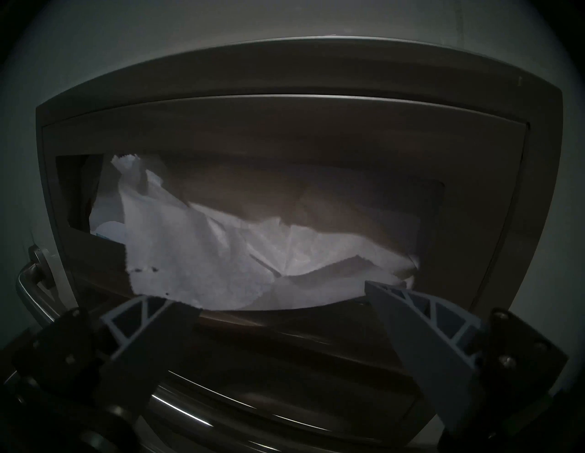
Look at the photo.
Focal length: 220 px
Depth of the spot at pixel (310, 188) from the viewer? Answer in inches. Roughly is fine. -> 6
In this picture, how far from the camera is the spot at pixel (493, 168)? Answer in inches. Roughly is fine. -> 3
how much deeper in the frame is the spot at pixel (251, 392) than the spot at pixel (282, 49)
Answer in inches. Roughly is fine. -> 5
